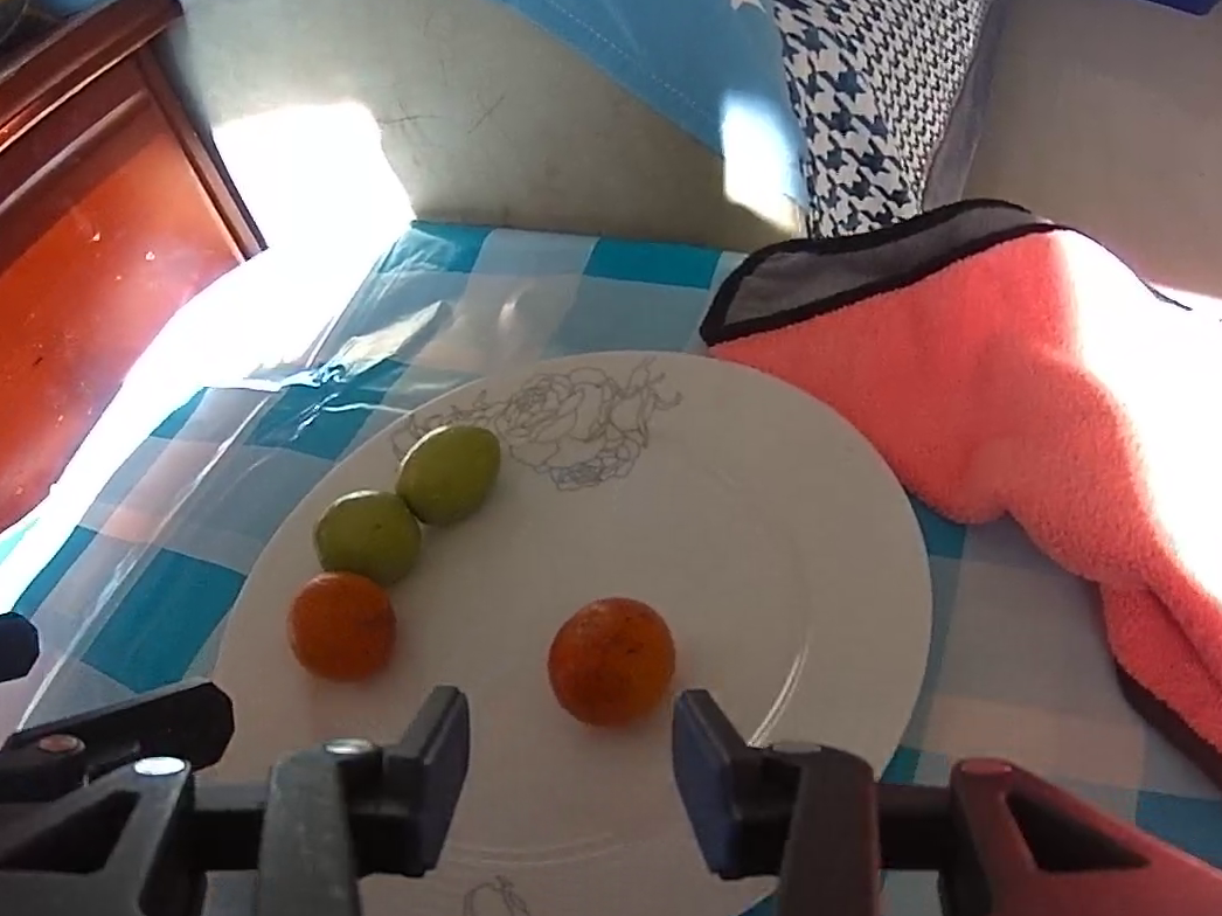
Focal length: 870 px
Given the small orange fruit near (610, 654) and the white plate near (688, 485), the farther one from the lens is the white plate.
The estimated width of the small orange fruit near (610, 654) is 3.1 cm.
